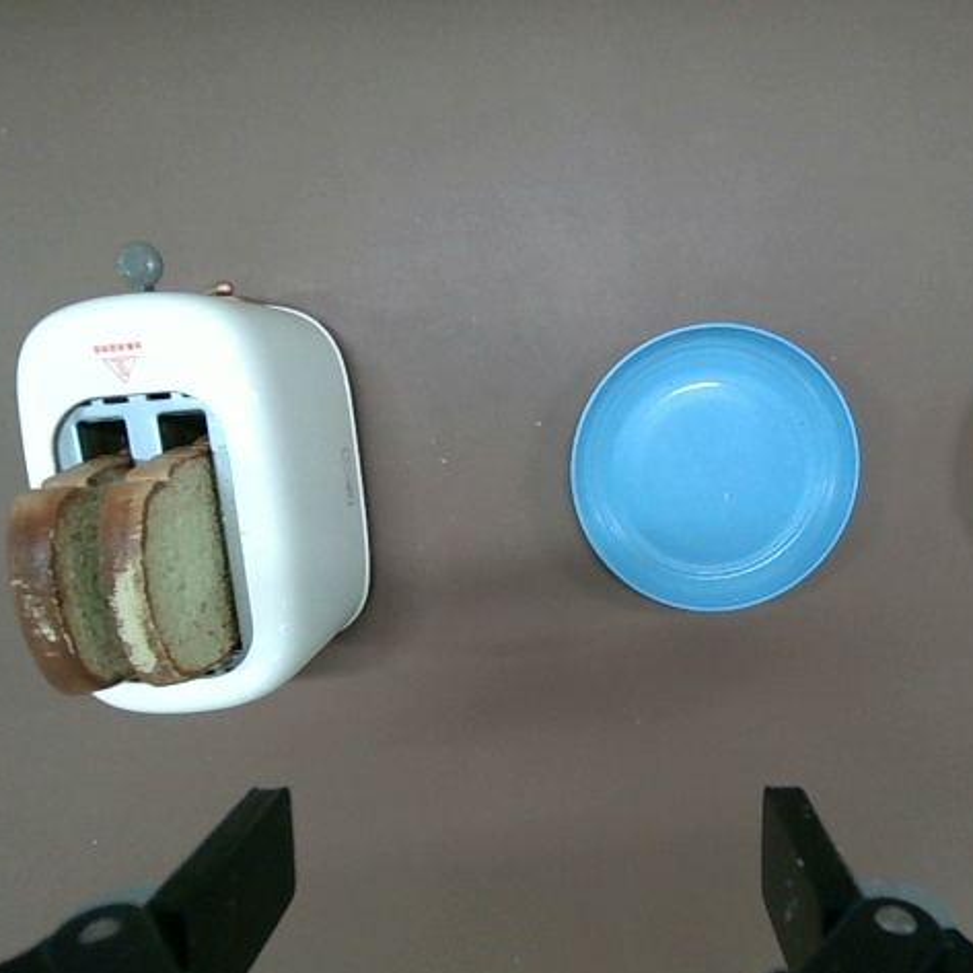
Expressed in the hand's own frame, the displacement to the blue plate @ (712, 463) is 10.3 centimeters to the right, 5.4 centimeters up and 40.7 centimeters forward.
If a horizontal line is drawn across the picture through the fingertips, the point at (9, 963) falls below it.
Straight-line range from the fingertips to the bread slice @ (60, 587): 28.6 centimeters.
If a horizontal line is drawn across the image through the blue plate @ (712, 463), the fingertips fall below it.
